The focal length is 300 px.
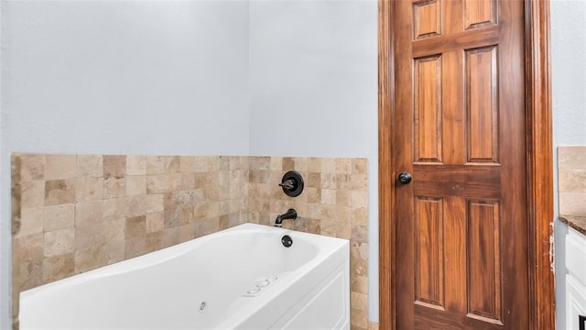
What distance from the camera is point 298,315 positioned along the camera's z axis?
116 cm

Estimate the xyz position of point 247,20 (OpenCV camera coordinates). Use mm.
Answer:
(-332, -1055, 2188)

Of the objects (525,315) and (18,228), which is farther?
(525,315)

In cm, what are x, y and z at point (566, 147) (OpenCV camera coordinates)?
(120, -8, 131)

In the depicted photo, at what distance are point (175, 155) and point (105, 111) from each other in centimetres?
41

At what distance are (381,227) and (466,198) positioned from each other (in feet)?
1.51

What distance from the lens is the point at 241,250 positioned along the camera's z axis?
186cm

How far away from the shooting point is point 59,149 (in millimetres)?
1195

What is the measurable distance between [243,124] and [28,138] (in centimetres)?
123

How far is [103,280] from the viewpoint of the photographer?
3.96 ft

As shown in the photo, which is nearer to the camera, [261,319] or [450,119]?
[261,319]

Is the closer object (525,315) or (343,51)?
(525,315)

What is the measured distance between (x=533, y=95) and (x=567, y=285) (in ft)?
2.72

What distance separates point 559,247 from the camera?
1.30 meters

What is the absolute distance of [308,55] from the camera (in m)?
1.94

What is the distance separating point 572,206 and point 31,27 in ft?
7.56

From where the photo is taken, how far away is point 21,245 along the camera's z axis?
113 centimetres

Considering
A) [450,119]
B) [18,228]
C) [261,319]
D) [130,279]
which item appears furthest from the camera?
[450,119]

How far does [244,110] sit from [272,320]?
4.93 feet

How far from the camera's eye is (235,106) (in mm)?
2088

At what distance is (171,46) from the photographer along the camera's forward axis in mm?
1633

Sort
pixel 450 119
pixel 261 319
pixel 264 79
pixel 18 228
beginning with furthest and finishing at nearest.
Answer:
pixel 264 79 → pixel 450 119 → pixel 261 319 → pixel 18 228

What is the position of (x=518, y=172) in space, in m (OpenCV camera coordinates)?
(1.08, 0.04, 1.44)
